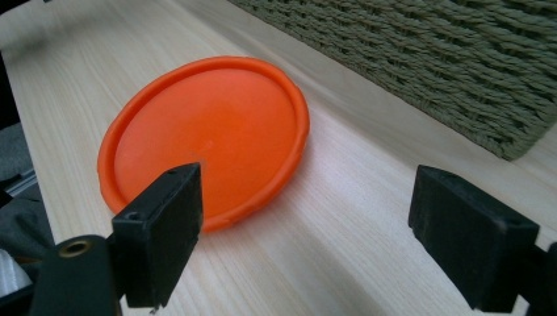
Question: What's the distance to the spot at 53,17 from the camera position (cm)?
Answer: About 40.0 cm from the camera.

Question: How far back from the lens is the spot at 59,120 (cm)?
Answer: 27.0 cm.

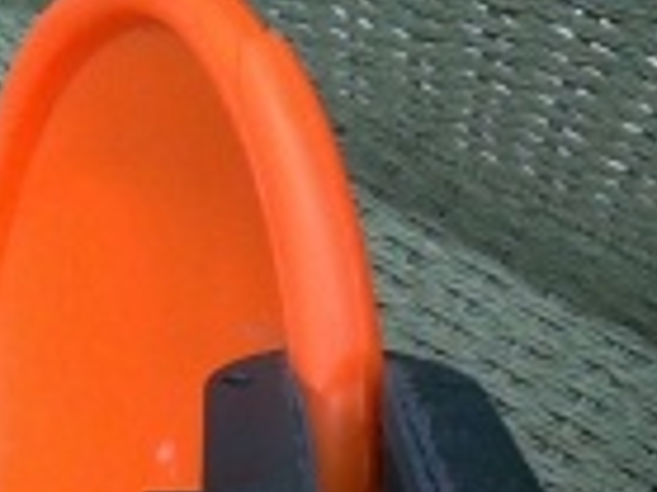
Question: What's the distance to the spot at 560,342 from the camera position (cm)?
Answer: About 34.7 cm from the camera.

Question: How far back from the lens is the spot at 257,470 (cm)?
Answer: 8.0 cm.

